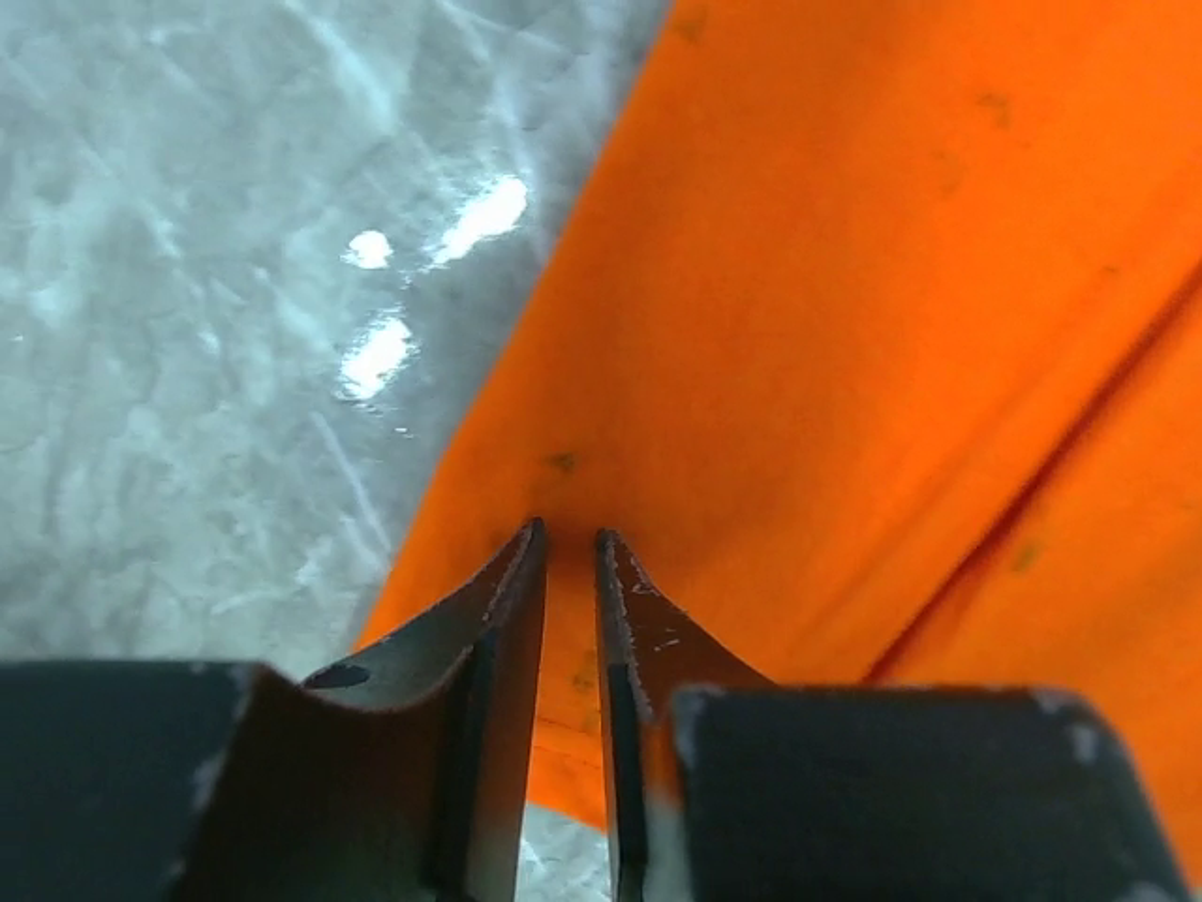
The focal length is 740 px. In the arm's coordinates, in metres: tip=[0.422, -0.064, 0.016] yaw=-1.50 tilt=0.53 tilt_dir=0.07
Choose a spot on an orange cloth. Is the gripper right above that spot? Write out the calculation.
Orange cloth: pixel (857, 342)
Spot straight below the gripper: (570, 531)
Offset right in the image ~ 0.055 m
Offset up in the image ~ 0.040 m
Image right, in the arm's axes = (cos(yaw), sin(yaw)) = (cos(-1.50), sin(-1.50)) = (0.071, -0.997)
Image up, in the arm's axes = (-sin(yaw), cos(yaw)) = (0.997, 0.071)
Move = offset right * image right + offset up * image up = 0.055 * (0.071, -0.997) + 0.040 * (0.997, 0.071) = (0.044, -0.052) m
New position = tip + move = (0.422, -0.064) + (0.044, -0.052) = (0.466, -0.116) m
Length of the move = sqrt(0.044**2 + (-0.052)**2) = 0.068 m
Lined up (within 0.02 m)? 0.068 >= 0.02, so no
